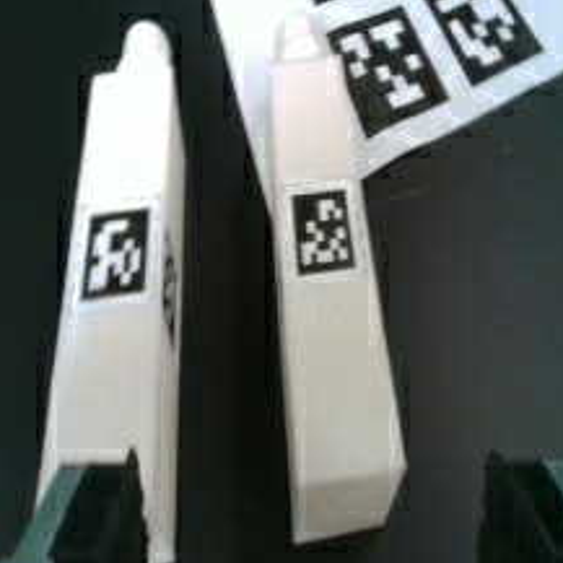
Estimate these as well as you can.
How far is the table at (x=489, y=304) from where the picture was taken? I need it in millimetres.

166 mm

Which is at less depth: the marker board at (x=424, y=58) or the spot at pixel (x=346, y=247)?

The spot at pixel (x=346, y=247)

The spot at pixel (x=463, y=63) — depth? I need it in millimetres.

216 mm

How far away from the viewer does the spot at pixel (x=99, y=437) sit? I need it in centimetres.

11.7 cm

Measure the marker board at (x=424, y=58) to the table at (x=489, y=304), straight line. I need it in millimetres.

89 mm

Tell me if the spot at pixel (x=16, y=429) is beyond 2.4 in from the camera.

Yes

